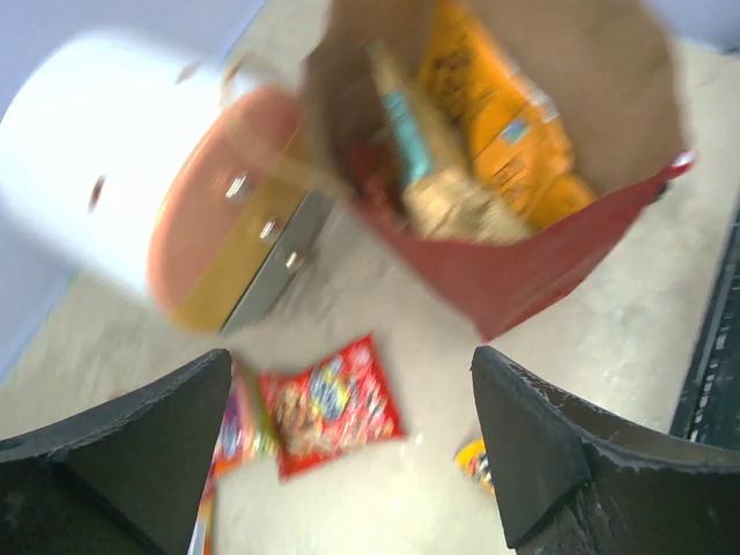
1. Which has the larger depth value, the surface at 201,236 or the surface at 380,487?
the surface at 380,487
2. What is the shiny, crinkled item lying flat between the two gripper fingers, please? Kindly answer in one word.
Packet
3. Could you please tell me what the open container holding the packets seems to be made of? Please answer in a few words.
Paper or cardboard
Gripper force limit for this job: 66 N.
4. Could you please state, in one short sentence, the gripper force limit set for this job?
The gripper force limit is 66 N.
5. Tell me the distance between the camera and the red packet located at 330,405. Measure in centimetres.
46.1cm
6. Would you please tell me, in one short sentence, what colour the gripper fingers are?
The gripper fingers are black.
